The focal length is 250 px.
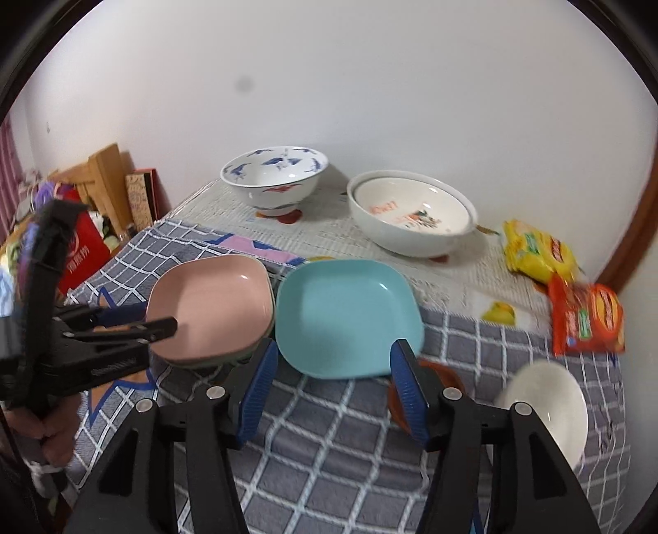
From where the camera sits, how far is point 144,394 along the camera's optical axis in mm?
190

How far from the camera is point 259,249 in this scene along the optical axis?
33.5 centimetres

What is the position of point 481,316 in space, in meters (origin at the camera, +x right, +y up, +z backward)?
(0.184, -0.045, -0.278)

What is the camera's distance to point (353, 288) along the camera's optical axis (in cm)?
29.7

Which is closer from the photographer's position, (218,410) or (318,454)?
(218,410)

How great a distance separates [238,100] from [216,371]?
512 mm

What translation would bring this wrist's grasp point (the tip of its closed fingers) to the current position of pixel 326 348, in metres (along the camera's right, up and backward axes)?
(-0.009, -0.032, -0.119)

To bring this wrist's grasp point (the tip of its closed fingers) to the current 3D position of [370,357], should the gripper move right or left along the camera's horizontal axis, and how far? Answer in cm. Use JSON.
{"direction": "right", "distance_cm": 3.4}

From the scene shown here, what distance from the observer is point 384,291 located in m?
0.291

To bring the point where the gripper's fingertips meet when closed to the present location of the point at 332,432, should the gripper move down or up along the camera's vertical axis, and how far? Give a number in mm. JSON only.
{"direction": "down", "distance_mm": 93}

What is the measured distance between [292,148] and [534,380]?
0.524 metres

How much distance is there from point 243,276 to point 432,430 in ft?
0.909

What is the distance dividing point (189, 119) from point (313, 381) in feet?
2.118

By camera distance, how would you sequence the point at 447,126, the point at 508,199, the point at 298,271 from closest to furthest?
the point at 298,271 → the point at 447,126 → the point at 508,199

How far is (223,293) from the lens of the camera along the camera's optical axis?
0.280 metres

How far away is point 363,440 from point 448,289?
0.692 ft

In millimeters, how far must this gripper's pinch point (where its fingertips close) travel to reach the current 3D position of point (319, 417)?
111

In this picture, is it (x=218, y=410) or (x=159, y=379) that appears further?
(x=159, y=379)

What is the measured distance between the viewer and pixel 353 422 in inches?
7.80

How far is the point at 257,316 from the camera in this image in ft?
0.817

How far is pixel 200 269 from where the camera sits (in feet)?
0.952

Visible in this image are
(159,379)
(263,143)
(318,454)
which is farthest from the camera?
(263,143)

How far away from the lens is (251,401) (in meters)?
0.073

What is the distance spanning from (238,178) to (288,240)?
173 millimetres

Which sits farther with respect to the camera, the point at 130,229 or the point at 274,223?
the point at 130,229

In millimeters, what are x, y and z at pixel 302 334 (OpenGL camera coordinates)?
(-33, -56, -257)

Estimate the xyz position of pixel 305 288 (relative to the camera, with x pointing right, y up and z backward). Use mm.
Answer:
(-34, -10, -292)
